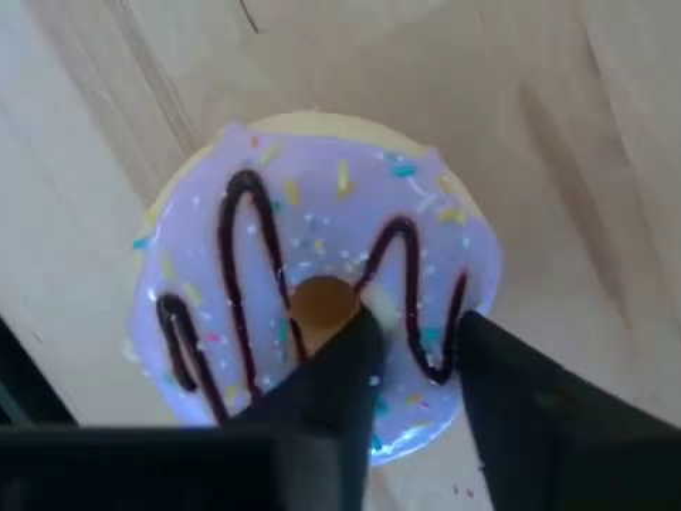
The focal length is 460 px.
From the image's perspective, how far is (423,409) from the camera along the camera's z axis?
9.8 cm

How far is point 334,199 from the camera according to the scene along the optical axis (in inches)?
3.51

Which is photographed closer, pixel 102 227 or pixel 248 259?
pixel 248 259

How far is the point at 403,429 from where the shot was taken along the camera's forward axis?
0.099 meters

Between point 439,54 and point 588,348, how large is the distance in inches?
3.61

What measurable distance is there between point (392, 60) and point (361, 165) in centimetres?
4.0

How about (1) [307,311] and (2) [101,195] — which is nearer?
(1) [307,311]

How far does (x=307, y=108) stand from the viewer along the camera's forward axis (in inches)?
4.70

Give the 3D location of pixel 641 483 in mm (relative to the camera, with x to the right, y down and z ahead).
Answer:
(30, 22, 42)

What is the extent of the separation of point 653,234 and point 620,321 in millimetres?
26

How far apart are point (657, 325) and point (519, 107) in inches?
2.89

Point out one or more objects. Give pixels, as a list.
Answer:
- ring (412, 305)
- lilac-pink frosted donut (319, 334)

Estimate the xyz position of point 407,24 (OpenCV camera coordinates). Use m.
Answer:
(0.016, -0.055, 0.108)

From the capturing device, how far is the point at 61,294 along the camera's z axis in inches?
6.18

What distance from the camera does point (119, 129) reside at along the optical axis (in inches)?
5.15

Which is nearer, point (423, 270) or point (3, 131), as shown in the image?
point (423, 270)

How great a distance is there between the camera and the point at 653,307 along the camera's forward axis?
120 mm

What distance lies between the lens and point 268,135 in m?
0.089
